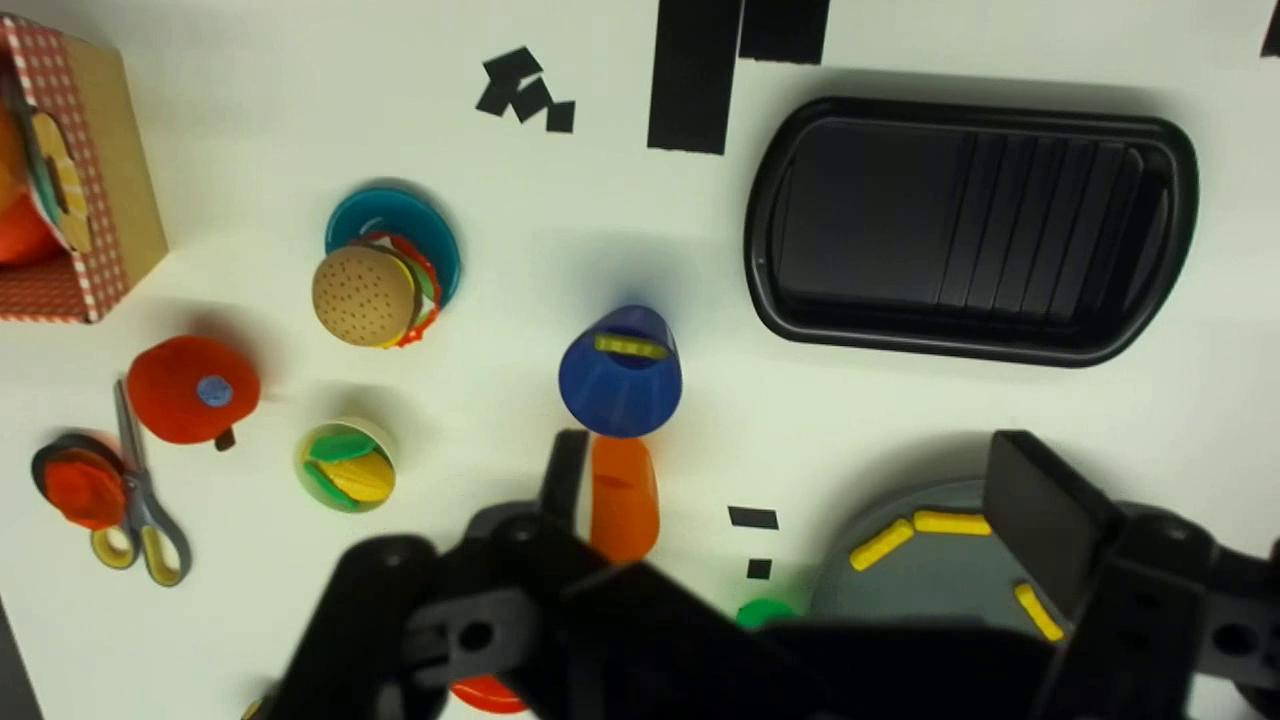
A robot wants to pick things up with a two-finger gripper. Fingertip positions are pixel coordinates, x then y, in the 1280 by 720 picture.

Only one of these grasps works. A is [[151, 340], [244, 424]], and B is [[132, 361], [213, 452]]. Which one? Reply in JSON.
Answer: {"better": "A", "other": "slips"}

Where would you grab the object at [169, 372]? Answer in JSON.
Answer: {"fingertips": [[158, 334], [234, 432]]}

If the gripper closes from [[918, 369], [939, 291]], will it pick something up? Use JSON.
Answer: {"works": true}

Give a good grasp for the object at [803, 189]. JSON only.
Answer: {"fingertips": [[957, 198], [982, 86]]}

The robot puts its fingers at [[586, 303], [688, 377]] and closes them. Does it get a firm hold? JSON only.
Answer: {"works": true}

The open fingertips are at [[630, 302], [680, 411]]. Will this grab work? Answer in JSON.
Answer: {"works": true}

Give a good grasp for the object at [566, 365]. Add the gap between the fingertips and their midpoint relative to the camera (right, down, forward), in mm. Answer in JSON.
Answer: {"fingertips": [[573, 326], [692, 374]], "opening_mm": 90, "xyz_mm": [-7, -8, 514]}

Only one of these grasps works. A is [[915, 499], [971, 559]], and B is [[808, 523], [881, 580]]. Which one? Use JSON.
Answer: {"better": "B", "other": "finger_hits_object"}

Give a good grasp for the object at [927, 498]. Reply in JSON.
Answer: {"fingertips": [[848, 499], [904, 555]]}

